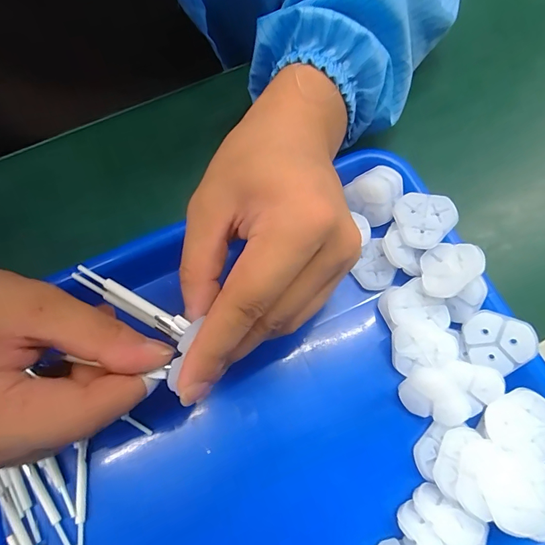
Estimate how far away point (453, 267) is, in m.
0.228
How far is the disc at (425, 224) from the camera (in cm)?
24.4
